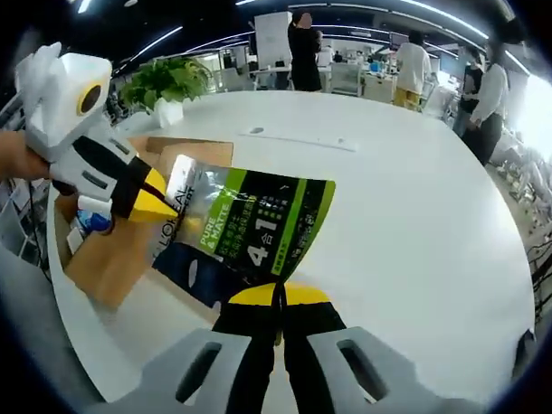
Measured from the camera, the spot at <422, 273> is 158mm away.
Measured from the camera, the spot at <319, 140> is 393mm away.
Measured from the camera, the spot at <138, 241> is 175mm away.
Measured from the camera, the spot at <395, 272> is 167mm away.
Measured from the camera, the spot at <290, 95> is 785mm away.
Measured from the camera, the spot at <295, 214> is 131mm away.
